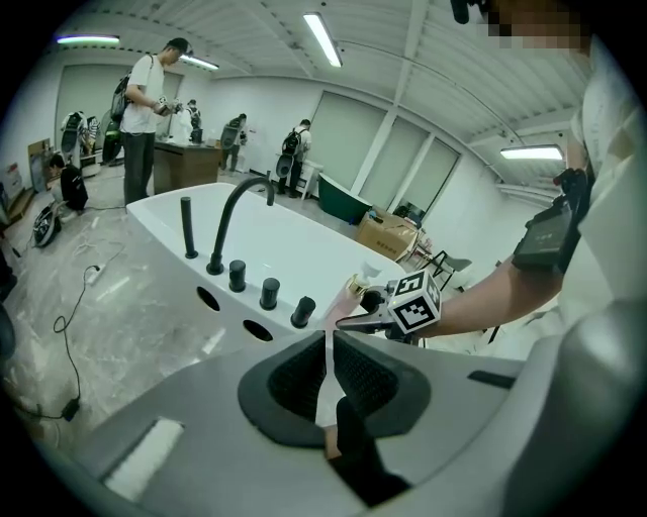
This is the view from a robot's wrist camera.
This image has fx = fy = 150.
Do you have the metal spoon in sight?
No
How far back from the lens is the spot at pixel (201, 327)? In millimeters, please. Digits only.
613
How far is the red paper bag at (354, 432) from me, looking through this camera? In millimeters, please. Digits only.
No red paper bag visible
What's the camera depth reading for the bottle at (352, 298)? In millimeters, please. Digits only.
281
